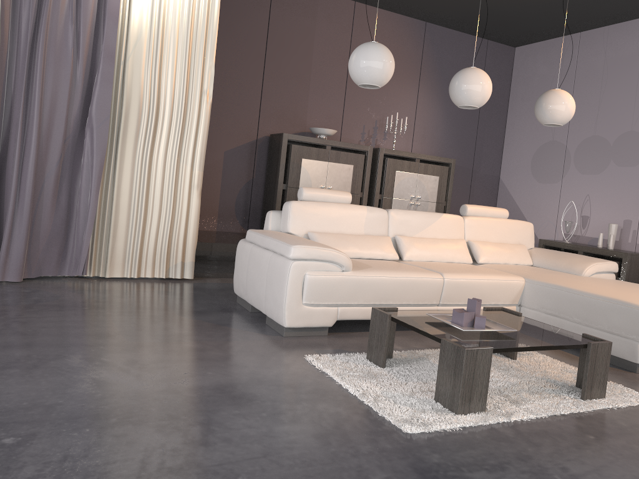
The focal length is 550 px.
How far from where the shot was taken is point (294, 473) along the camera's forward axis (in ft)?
5.42

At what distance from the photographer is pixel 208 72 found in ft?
14.5

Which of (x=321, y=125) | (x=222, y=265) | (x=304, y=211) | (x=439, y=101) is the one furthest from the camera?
(x=439, y=101)

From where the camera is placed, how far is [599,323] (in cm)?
335

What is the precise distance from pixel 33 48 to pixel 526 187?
567cm

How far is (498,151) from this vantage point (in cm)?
739

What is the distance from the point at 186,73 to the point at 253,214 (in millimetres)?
1973

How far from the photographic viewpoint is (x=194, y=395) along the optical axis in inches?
85.1

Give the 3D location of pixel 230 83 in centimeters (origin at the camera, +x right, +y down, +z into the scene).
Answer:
(-91, -133, 568)

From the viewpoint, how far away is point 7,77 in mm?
3718

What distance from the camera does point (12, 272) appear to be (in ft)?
12.3

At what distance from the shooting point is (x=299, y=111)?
6.05 m

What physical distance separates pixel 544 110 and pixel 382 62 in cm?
162

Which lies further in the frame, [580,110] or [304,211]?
[580,110]

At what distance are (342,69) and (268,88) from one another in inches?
37.2

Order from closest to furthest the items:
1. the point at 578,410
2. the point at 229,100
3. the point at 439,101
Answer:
the point at 578,410, the point at 229,100, the point at 439,101

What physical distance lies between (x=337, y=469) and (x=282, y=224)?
2.27m

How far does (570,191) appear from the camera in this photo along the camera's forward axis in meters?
6.43

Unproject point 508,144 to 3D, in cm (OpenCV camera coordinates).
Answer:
(251, -90, 733)

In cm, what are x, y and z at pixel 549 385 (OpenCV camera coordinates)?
(114, 86, 273)

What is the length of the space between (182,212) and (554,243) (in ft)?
13.3

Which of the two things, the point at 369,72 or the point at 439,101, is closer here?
the point at 369,72

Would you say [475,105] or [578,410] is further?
[475,105]
